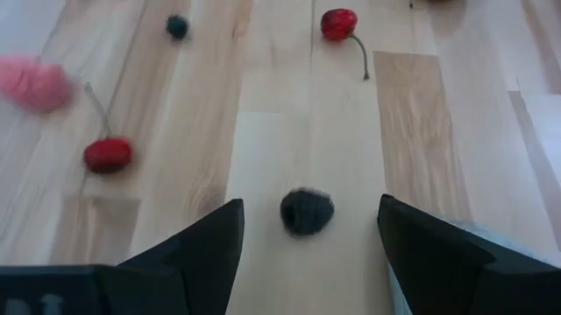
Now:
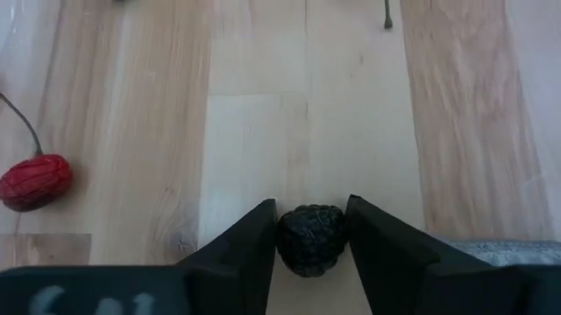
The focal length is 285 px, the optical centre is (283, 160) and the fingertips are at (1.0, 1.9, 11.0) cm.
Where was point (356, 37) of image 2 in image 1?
[344, 83]
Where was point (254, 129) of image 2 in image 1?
[270, 137]
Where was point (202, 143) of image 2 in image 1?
[232, 142]
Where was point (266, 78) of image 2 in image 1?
[281, 103]
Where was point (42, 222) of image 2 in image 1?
[102, 188]
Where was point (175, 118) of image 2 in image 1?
[213, 123]
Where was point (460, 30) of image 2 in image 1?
[413, 86]
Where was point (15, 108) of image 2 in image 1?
[95, 98]
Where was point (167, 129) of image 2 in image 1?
[206, 130]
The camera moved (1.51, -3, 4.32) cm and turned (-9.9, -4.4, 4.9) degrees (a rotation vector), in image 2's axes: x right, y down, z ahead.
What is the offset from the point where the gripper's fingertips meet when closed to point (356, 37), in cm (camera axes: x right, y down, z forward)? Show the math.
Match in image 1: (344, 83)
Lens distortion: small
Without the rotation = (344, 83) rotated by (9.9, 4.4, -4.9) degrees = (363, 18)
Disparity in y = 18 − 37 = -19 px
Pixels from centre = 18 − 160 = -142 px
Depth = (focal length × move down − pixels from centre × move ahead) ÷ disparity = (285 × (-3) − (-142) × 4.32) ÷ (-19) = (-855 − (-613.44)) ÷ (-19) = -241.56 ÷ (-19) = 12.7 cm
Right of the camera = (x − centre x) × depth ÷ focal length = (356 − 283) × 12.7 ÷ 285 = 3.3 cm
Down from the camera = (y − centre y) × depth ÷ focal length = (37 − 160) × 12.7 ÷ 285 = -5.5 cm
Offset = (right, down, depth) − fingertips = (3.3, -5.5, 12.7) − (1.0, 1.9, 11.0) = (2.3, -7.4, 1.7) cm
Between the fingers? no
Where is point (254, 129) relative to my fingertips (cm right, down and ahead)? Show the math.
Match in image 1: (270, 137)
Lens distortion: small
Without the rotation = (270, 137) rotated by (9.9, 4.4, -4.9) degrees = (288, 87)
Disparity in y = 87 − 129 = -42 px
Pixels from centre = 87 − 160 = -73 px
Depth = (focal length × move down − pixels from centre × move ahead) ÷ disparity = (285 × (-3) − (-73) × 4.32) ÷ (-42) = (-855 − (-315.36)) ÷ (-42) = -539.64 ÷ (-42) = 12.8 cm
Right of the camera = (x − centre x) × depth ÷ focal length = (254 − 283) × 12.8 ÷ 285 = -1.3 cm
Down from the camera = (y − centre y) × depth ÷ focal length = (129 − 160) × 12.8 ÷ 285 = -1.4 cm
Offset = (right, down, depth) − fingertips = (-1.3, -1.4, 12.8) − (1.0, 1.9, 11.0) = (-2.3, -3.3, 1.8) cm
Between the fingers? no
